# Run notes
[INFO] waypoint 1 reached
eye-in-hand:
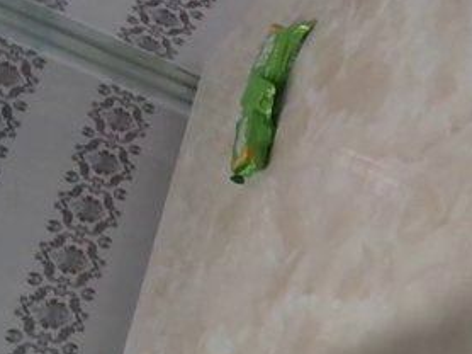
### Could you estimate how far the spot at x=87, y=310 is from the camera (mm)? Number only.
737

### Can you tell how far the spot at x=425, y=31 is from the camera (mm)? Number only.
342

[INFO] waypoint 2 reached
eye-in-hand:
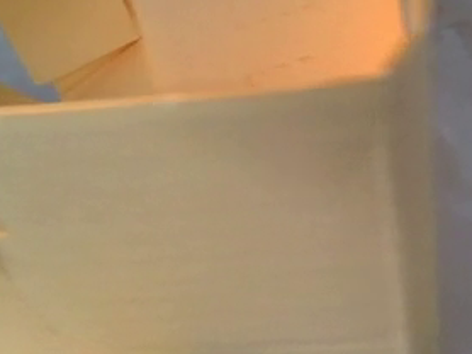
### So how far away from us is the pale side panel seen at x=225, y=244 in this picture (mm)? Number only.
72

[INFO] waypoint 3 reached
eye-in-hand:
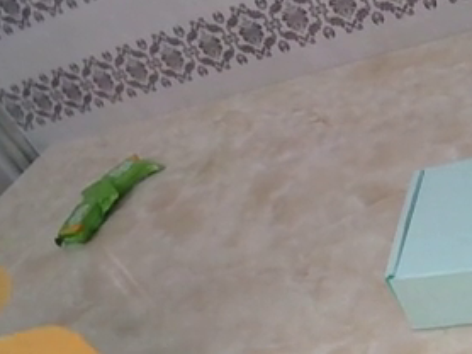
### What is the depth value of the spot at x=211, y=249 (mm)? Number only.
578

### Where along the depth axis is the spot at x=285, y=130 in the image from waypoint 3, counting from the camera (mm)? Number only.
689

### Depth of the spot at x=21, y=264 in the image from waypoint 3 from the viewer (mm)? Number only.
750

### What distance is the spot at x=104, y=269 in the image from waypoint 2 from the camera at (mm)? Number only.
78

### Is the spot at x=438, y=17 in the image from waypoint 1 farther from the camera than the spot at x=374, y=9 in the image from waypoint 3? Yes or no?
no

